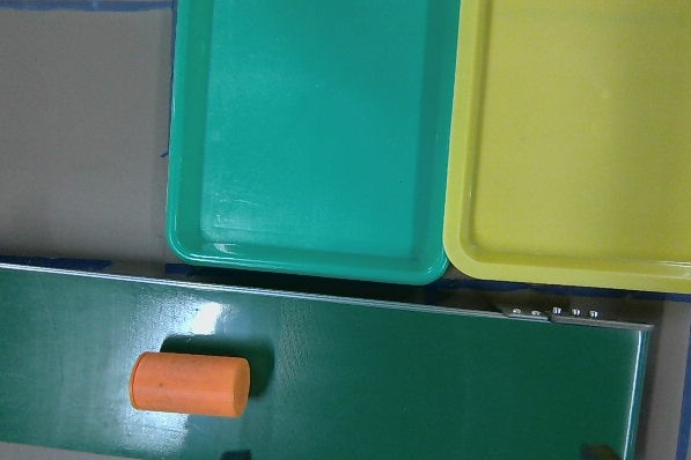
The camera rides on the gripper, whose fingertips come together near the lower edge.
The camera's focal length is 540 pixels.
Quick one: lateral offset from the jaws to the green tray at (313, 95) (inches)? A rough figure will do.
left: 3
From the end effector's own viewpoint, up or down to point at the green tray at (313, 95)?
up
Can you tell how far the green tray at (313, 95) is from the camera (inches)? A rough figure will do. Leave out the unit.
19
